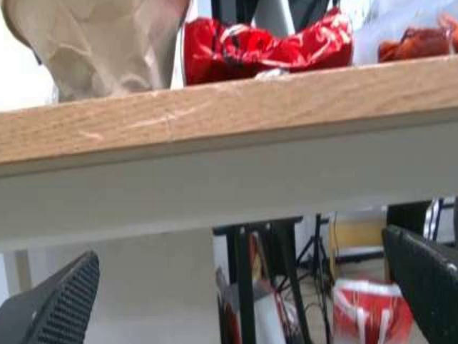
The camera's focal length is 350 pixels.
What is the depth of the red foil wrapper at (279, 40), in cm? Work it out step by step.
Physical span ≈ 12.6 cm
Edge pixels: (183, 53), (351, 32)
Span in pixels = √((351 - 183)² + (53 - 32)²) = 169 px
Depth = focal length · physical span / span in pixels = 350 · 12.6 / 169 = 26.1 cm
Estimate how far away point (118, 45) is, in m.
0.229
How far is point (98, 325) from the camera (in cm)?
87.0
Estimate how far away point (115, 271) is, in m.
0.861
